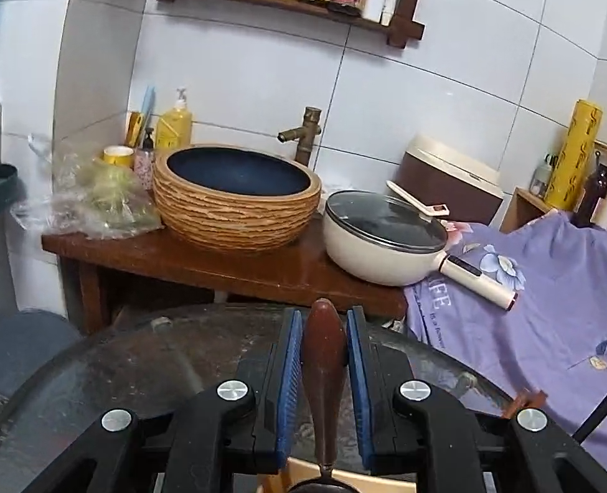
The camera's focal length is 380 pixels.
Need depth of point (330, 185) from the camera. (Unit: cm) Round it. 114
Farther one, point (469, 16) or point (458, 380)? point (469, 16)
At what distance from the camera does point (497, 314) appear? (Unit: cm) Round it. 73
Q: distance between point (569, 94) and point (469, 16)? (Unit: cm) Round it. 47
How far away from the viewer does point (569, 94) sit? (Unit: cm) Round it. 101
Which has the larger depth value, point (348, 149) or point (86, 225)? point (348, 149)
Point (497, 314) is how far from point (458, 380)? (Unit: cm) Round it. 22
